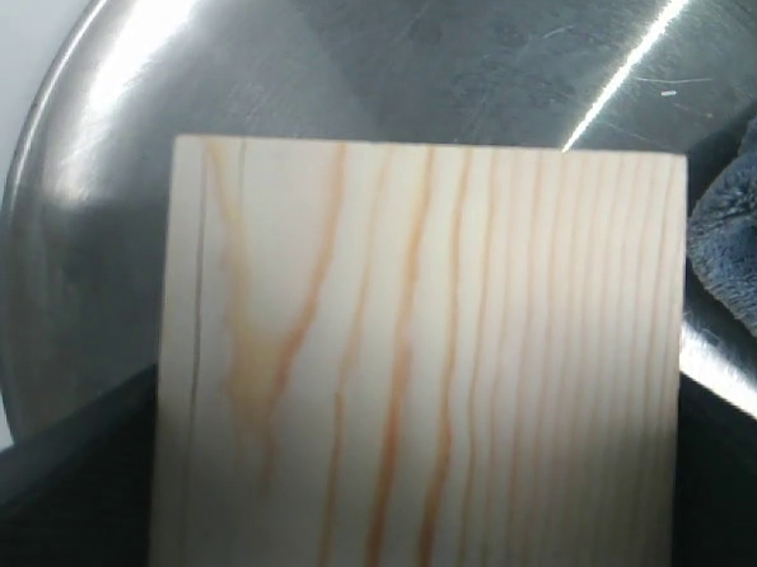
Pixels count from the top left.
Prompt: wrist camera: gripper needs up or down to point at the plate at (383,55)?
Response: up

Prompt: how much do we shift the wrist sideways to center the fingers on the plate at (383,55)
(Unit: centimeters)
Response: 0.7 left

Prompt: For this image, determine the depth of the plate at (383,55). (Unit: centimeters) Digits only.
Response: 18.5

